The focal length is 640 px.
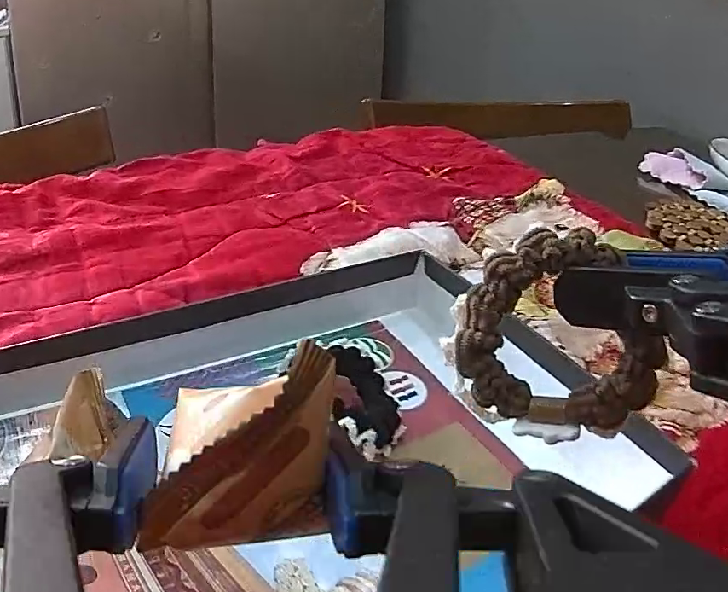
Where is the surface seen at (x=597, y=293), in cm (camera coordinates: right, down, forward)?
(7.2, -0.1, 18.7)

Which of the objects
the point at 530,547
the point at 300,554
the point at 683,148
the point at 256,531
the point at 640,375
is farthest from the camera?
the point at 683,148

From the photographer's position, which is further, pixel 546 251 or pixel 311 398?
pixel 546 251

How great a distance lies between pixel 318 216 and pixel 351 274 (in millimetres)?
146

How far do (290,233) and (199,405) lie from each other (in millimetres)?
358

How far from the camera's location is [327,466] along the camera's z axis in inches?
5.02

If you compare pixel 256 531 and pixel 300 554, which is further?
pixel 300 554

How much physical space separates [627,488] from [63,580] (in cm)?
26.6

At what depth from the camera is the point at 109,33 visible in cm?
120.2

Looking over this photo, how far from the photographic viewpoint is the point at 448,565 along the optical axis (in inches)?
2.96

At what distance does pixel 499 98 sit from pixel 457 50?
17.0 cm

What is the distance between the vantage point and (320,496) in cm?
12.8

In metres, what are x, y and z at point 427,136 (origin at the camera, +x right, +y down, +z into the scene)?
(0.076, -0.178, 0.704)

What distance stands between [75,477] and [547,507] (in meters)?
0.081

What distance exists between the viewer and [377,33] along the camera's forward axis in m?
1.525

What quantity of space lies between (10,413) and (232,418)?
0.214 metres

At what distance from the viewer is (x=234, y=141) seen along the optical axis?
146.0 centimetres

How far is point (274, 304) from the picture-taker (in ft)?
1.153

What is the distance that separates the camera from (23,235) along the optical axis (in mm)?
444

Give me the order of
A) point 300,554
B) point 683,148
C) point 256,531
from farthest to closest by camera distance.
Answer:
point 683,148
point 300,554
point 256,531

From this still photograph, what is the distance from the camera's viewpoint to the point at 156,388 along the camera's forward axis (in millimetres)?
310

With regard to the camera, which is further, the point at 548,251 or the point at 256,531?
the point at 548,251

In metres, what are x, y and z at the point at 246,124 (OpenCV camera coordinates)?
(-0.272, -0.409, 1.459)
